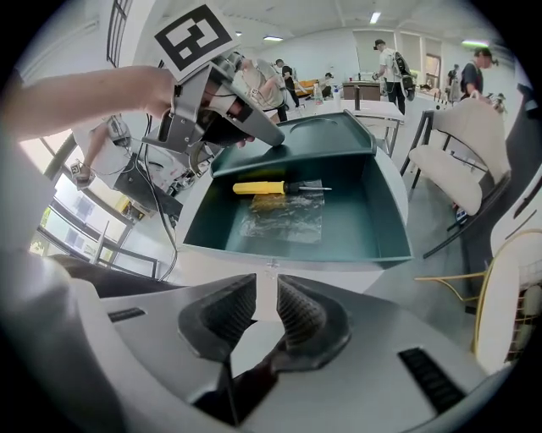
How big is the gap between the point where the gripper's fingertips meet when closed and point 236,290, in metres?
0.03

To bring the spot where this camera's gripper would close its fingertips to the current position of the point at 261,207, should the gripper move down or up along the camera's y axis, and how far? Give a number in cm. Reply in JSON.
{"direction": "up", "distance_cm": 6.1}

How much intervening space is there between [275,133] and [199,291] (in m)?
0.18

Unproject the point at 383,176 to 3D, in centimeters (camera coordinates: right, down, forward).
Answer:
(12.3, -3.9, 10.7)

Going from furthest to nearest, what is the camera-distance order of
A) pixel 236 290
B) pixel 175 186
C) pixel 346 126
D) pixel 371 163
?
pixel 175 186, pixel 346 126, pixel 371 163, pixel 236 290

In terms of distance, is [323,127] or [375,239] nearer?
[375,239]

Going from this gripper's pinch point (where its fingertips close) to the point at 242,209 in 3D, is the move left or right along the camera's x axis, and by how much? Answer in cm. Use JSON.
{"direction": "left", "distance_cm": 4.0}

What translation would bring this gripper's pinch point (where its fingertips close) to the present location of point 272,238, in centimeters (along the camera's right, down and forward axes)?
(1.2, -1.5, 7.1)

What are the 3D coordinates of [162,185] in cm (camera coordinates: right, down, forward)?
(-228.1, -57.2, 223.2)

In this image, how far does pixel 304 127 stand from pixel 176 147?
0.20 meters

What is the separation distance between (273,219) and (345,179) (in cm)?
12.6

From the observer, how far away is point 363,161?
5.50 inches

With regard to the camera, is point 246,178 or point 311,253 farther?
point 246,178

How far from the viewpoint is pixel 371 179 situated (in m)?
0.14

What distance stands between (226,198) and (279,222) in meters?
0.11

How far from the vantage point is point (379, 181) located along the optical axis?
11.6 cm

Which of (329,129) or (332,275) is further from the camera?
(329,129)

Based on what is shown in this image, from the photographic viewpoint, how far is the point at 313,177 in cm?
18.1

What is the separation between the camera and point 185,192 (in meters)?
1.94

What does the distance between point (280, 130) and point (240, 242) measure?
6.77 inches

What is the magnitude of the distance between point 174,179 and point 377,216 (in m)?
3.14

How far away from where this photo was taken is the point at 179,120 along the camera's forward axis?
105 millimetres

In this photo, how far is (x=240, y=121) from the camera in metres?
0.12

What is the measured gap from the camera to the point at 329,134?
16.1 cm

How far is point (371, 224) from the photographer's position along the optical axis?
0.14m

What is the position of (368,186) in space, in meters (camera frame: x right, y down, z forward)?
(0.136, -0.035, 0.146)

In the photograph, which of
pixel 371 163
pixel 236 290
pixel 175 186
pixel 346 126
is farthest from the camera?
pixel 175 186
